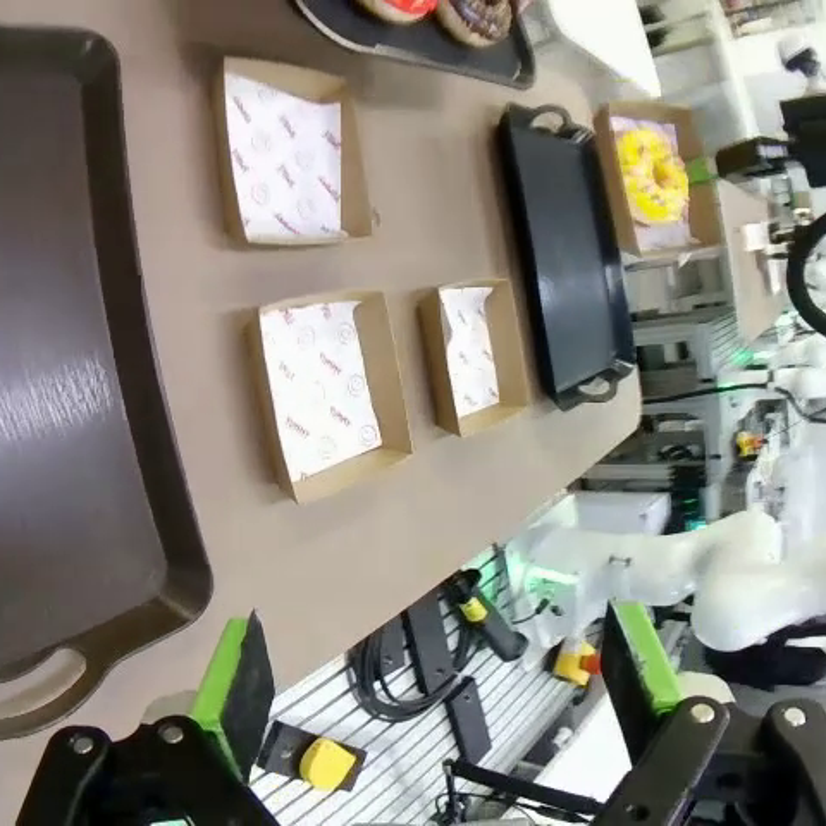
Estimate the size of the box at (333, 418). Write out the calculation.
Actual span ≈ 15.0 cm
Endpoints: (314, 297), (345, 485)
Apparent span = √((345 - 314)² + (485 - 297)²) = 191 px
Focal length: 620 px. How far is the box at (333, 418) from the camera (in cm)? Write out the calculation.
Distance from the camera = focal length · actual span / apparent span = 620 · 15.0 / 191 = 48.7 cm
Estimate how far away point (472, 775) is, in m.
0.696
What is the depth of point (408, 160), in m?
0.581
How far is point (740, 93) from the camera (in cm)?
305.1
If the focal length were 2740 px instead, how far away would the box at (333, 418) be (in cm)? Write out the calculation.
Distance from the camera = focal length · actual span / apparent span = 2740 · 15.0 / 191 = 215.2 cm
